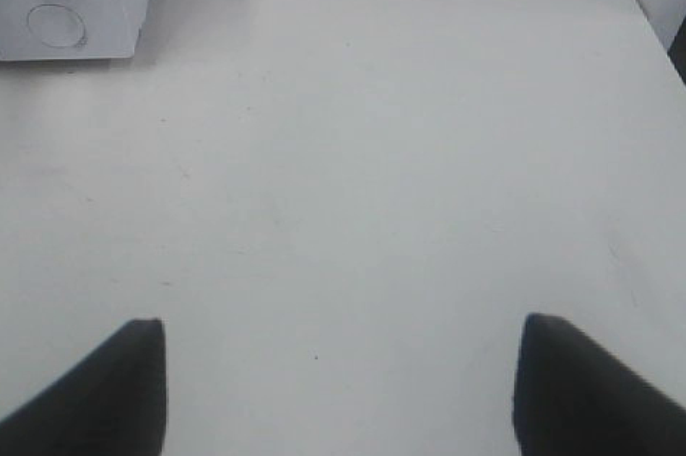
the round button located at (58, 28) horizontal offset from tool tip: left by 18.0 centimeters
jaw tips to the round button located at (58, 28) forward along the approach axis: 39.1 centimeters
